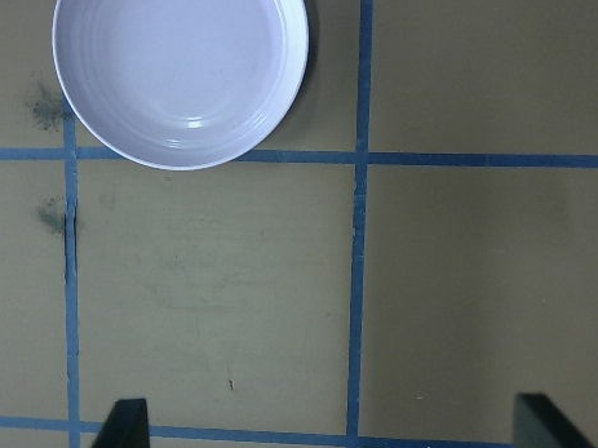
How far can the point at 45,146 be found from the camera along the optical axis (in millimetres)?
492

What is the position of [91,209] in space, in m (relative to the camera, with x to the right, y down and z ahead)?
(-0.175, -0.012, 0.498)

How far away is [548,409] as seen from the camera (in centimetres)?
13.8

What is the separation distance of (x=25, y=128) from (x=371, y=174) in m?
0.290

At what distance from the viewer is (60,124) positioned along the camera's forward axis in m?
0.488

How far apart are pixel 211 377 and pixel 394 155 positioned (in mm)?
242

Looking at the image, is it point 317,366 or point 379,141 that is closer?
point 379,141

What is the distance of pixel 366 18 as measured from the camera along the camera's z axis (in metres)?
0.463

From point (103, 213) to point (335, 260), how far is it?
0.647 ft

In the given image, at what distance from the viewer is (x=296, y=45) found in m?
0.458

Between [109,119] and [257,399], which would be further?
[257,399]

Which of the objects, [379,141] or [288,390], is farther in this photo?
[288,390]

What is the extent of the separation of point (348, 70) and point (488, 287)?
0.208 metres

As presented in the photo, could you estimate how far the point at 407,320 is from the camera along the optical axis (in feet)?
1.635

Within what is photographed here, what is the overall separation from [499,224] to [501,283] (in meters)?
0.049

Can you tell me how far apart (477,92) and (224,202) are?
0.722ft

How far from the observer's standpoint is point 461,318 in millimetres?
496

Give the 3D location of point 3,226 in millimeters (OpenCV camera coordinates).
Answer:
(-253, 2, 505)

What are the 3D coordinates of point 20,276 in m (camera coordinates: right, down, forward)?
(-0.240, 0.046, 0.511)

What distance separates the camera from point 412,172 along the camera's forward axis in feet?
1.573

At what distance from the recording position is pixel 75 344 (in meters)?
0.517
